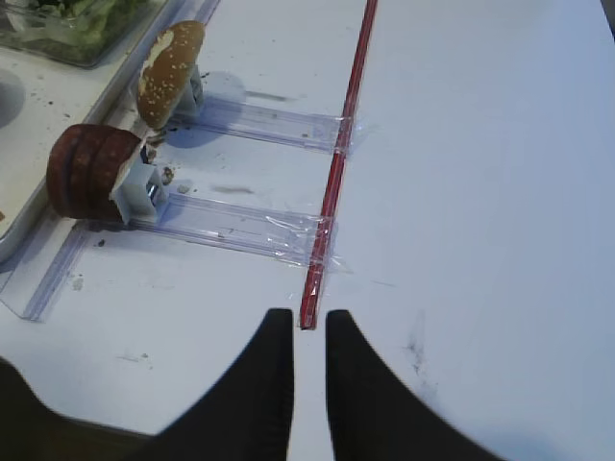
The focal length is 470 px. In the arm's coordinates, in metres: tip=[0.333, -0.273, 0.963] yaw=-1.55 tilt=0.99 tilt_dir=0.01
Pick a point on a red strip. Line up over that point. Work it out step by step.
Red strip: at (333, 184)
Where the gripper would land: (301, 454)
Error right in the picture ≈ 0.023 m
Error up in the picture ≈ 0.190 m
Picture right, in the arm's axes = (cos(yaw), sin(yaw)) = (cos(-1.55), sin(-1.55)) = (0.021, -1.000)
Picture up, in the arm's axes = (-sin(yaw), cos(yaw)) = (1.000, 0.021)
Move = error right × picture right + error up × picture up = 0.023 × (0.021, -1.000) + 0.190 × (1.000, 0.021) = (0.190, -0.019) m
Target = tip + move = (0.333, -0.273) + (0.190, -0.019) = (0.523, -0.292) m
Length of the move = √(0.190² + (-0.019)²) = 0.191 m
Lined up before moving (within 0.02 m)? 0.191 ≥ 0.02, so no
